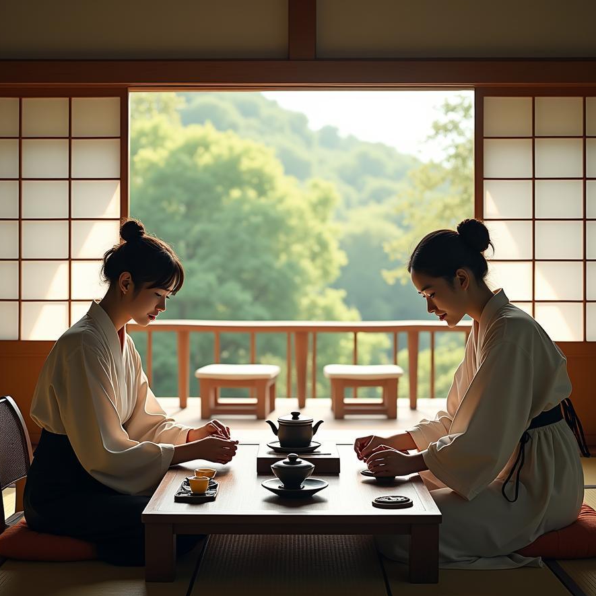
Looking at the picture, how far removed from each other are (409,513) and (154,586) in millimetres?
779

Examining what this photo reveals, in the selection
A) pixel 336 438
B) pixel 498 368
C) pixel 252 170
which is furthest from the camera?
pixel 252 170

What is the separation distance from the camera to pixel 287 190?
48.4ft

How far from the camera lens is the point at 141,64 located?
4611 millimetres

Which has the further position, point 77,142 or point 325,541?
point 77,142

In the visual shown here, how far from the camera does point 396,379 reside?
5.81 metres

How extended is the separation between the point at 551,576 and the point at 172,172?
41.5 feet

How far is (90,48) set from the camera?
15.3 ft

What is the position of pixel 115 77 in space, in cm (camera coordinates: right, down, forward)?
(-107, -129, 464)

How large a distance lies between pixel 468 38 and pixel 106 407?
128 inches

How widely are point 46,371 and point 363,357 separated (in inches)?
558

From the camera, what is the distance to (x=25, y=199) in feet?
16.0

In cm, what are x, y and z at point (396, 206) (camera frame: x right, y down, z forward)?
(171, -158, 1363)

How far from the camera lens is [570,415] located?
274 cm

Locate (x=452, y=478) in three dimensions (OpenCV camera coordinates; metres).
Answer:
(0.48, 0.56, 2.47)

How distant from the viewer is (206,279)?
14039mm

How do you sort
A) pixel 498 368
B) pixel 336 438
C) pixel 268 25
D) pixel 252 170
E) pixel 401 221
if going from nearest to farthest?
pixel 498 368 < pixel 336 438 < pixel 268 25 < pixel 252 170 < pixel 401 221

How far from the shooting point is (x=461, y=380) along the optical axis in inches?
113

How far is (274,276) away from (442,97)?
436cm

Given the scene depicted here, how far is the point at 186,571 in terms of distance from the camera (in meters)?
2.43

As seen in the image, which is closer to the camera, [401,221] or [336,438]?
[336,438]

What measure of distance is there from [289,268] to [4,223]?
33.1 ft

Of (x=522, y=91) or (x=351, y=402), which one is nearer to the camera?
(x=522, y=91)
